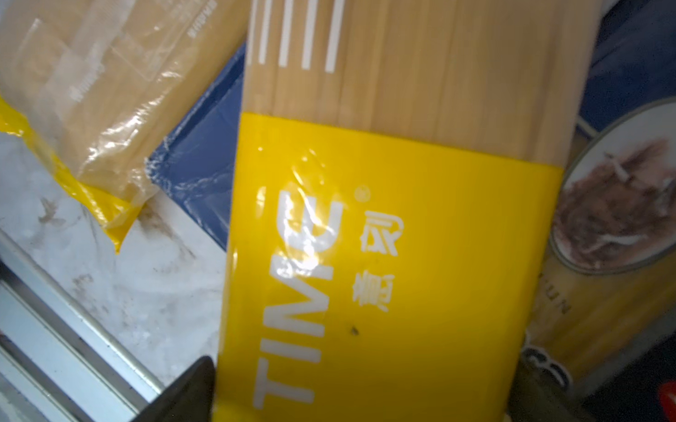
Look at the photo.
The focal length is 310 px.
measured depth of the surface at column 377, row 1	63 mm.
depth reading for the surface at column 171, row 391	84 mm.
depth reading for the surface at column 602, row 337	93 mm.
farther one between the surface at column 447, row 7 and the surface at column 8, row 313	The surface at column 8, row 313.
